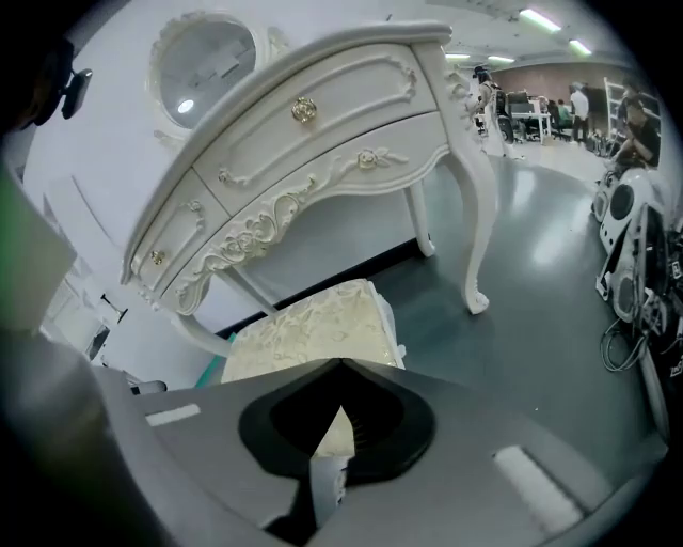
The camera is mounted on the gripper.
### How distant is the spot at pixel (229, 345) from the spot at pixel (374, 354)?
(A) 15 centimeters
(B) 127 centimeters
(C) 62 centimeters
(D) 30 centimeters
C

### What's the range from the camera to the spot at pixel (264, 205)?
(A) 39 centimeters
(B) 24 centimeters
B

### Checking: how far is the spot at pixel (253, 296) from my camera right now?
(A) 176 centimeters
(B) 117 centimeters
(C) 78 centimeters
C

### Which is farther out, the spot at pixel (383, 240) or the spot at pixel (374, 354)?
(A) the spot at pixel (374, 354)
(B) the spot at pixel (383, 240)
B

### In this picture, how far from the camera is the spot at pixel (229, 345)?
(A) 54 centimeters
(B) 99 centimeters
A

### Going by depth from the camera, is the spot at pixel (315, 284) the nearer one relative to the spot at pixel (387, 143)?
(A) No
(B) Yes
A

